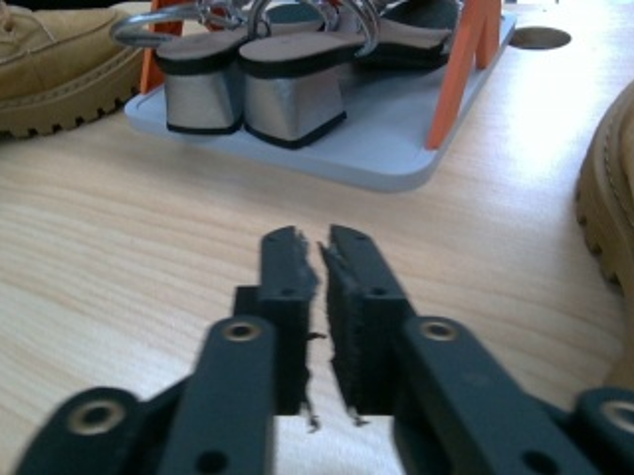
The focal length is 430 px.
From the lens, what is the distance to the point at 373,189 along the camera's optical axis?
245mm

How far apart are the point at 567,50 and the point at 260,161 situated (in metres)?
0.257

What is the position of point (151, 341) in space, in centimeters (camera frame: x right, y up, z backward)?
(-7.3, -4.6, -18.4)

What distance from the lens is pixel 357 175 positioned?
0.246 meters

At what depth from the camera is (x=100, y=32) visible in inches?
12.67

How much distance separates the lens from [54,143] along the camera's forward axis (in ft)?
1.045

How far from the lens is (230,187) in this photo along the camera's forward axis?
25.9cm

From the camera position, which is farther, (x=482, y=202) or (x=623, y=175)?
(x=482, y=202)

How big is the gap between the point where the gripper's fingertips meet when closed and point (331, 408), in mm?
74

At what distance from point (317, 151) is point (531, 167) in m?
0.119

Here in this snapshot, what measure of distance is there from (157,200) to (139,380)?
120 mm

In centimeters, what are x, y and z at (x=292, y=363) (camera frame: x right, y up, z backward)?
(-0.5, -2.3, -8.0)

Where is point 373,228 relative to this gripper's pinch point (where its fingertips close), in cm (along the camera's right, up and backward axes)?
(3.0, 1.1, -11.2)

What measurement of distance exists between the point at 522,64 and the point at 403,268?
22.7 centimetres

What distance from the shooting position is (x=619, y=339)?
6.80 inches

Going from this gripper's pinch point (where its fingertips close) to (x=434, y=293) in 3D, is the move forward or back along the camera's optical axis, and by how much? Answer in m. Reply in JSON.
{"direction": "forward", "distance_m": 0.080}

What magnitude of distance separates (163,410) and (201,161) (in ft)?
0.785

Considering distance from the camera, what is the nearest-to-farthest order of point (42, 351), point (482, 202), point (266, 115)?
point (42, 351) → point (482, 202) → point (266, 115)

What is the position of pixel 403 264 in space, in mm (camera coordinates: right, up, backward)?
(40, -13, -206)

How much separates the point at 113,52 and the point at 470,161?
0.281 meters

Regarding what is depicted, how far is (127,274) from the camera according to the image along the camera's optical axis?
214 mm

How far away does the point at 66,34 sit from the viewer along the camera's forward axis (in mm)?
307

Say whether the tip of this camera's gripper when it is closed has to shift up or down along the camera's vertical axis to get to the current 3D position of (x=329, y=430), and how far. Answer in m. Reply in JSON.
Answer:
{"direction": "down", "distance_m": 0.062}

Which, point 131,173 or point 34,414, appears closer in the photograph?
point 34,414

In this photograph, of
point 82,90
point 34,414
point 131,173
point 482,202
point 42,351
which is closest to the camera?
point 34,414

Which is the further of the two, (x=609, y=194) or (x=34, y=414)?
(x=609, y=194)

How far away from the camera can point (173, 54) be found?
0.251m
